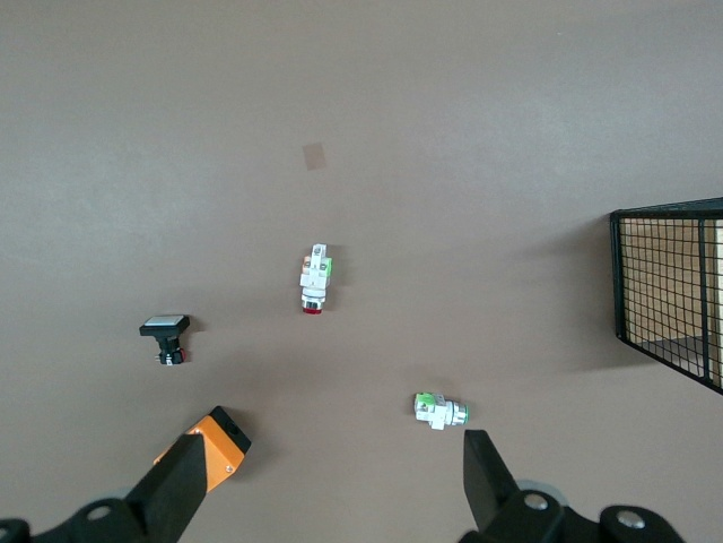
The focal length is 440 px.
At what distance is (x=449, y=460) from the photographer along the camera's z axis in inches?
22.40

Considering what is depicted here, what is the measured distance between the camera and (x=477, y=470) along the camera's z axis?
0.131 m

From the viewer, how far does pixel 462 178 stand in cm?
51.6

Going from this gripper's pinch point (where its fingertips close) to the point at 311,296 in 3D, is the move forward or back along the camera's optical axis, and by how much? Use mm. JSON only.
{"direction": "forward", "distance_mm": 350}

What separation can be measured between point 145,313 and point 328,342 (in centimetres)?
24.1

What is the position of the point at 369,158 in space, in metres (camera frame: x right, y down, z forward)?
(0.006, -0.139, 0.518)

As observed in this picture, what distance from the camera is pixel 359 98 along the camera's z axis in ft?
1.669

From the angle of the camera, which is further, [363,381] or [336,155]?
[363,381]

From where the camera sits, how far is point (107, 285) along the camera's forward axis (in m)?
0.562

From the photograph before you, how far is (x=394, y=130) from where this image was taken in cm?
51.2

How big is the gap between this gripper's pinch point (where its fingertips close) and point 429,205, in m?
0.397

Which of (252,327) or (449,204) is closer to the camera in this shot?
(449,204)

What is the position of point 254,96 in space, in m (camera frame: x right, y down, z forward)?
(-0.130, -0.212, 0.515)

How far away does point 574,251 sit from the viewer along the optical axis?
521mm

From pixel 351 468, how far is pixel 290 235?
316 mm

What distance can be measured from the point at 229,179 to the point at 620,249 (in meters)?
0.469

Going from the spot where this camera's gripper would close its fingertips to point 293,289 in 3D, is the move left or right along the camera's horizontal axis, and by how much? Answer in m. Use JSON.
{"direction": "left", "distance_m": 0.079}

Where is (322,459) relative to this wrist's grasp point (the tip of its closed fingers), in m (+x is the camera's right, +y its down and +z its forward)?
(-0.046, 0.181, 0.415)

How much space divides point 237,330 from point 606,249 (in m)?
0.463

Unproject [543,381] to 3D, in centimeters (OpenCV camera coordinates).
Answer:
(22.4, 13.2, 54.6)

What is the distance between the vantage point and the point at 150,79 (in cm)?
51.9

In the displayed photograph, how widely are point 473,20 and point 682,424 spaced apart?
55.1 centimetres

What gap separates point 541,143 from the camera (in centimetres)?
50.5

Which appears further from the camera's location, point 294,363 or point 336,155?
point 294,363

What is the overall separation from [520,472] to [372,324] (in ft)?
0.902
